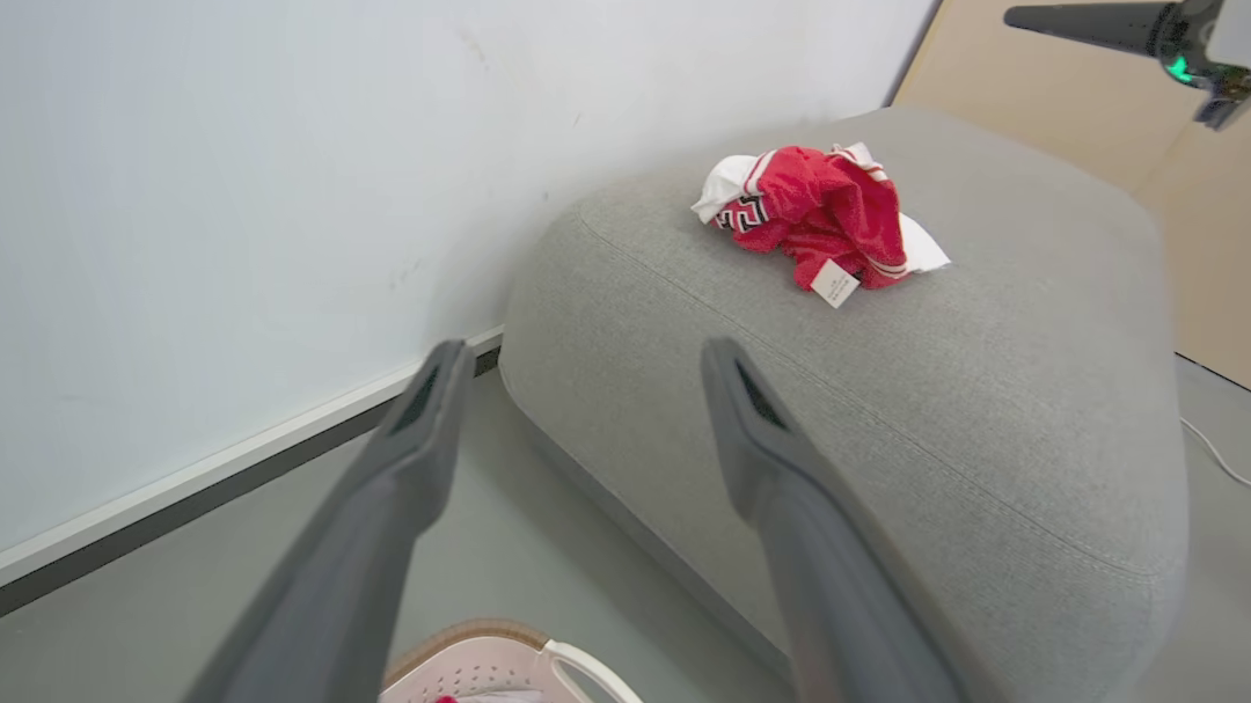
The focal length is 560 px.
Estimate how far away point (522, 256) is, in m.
0.730
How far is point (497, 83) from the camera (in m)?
0.545
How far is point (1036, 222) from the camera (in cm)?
61.2
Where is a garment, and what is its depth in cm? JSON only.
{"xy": [799, 200], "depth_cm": 42.4}
